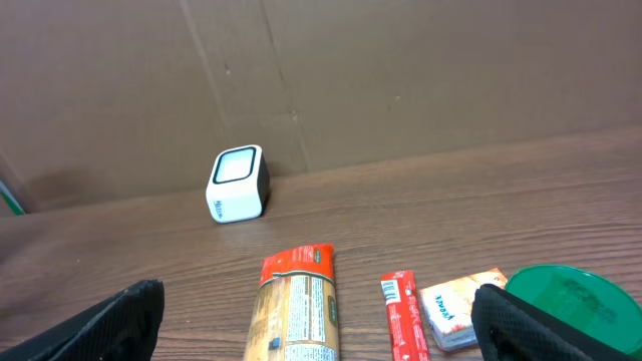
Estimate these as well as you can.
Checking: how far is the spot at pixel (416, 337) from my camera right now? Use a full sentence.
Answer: In this image, the depth of the spot at pixel (416, 337) is roughly 0.268 m.
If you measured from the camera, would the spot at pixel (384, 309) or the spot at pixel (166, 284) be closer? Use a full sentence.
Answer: Of the spot at pixel (384, 309) and the spot at pixel (166, 284), the one in front from the camera's view is the spot at pixel (384, 309).
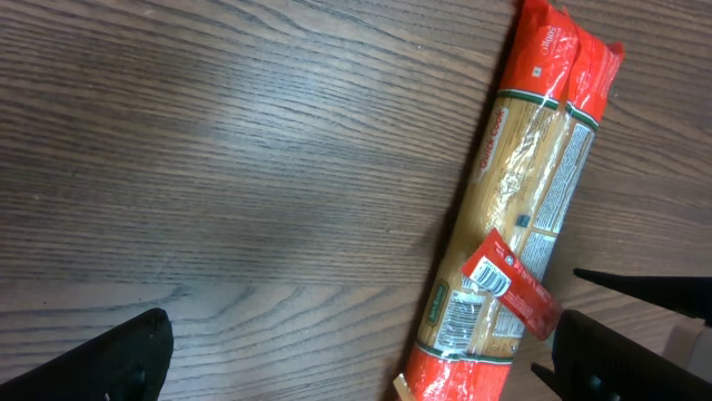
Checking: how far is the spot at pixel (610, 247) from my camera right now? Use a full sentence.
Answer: In this image, the depth of the spot at pixel (610, 247) is roughly 0.330 m.
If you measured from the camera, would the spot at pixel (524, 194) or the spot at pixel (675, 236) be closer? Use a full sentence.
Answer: Of the spot at pixel (524, 194) and the spot at pixel (675, 236), the one in front from the camera's view is the spot at pixel (524, 194).
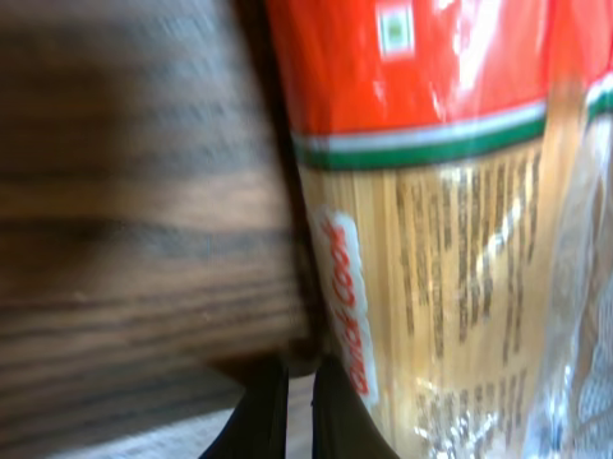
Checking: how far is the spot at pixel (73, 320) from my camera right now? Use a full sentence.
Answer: In this image, the depth of the spot at pixel (73, 320) is roughly 0.068 m.
